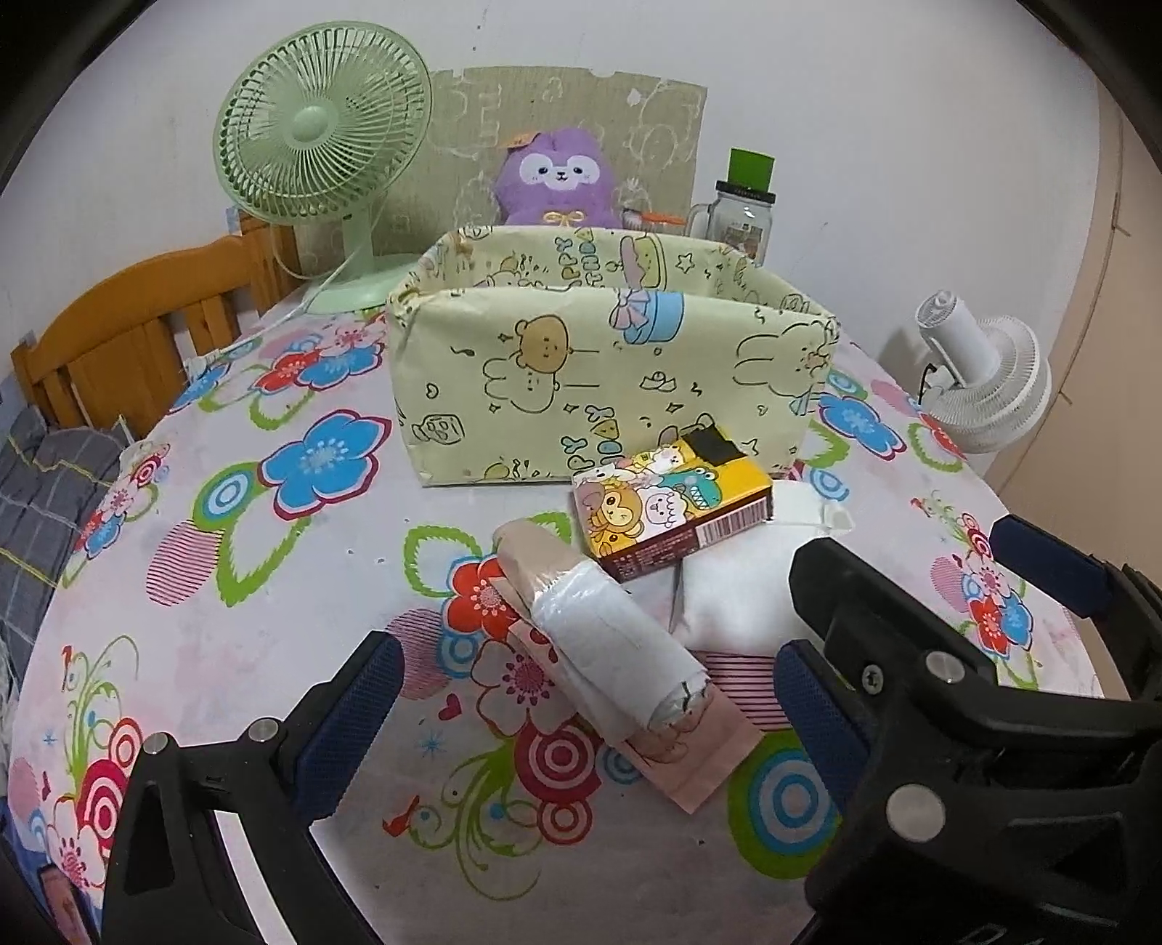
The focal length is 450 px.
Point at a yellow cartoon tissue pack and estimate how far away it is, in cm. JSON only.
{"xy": [672, 509], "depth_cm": 16.7}
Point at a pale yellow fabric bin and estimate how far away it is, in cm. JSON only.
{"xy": [603, 386], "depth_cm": 17.6}
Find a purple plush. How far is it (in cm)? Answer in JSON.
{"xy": [556, 179], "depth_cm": 39.7}
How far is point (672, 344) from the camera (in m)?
0.16
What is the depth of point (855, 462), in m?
0.26
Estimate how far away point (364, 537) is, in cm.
19.1
